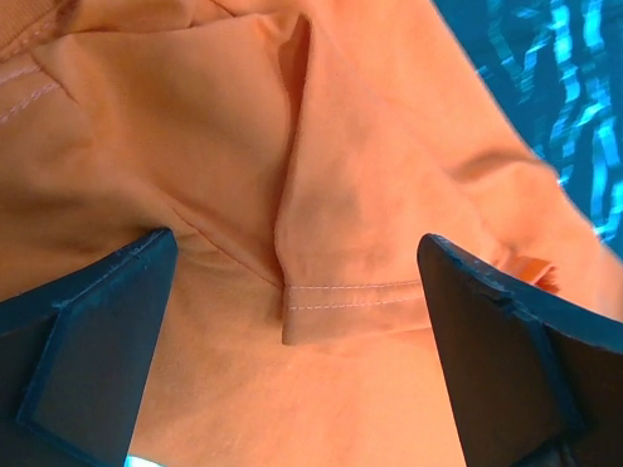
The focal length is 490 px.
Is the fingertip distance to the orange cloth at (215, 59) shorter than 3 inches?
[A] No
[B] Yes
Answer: [B] Yes
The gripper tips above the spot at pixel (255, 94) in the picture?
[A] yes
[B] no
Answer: [B] no
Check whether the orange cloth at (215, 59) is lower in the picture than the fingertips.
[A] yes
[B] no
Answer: [B] no
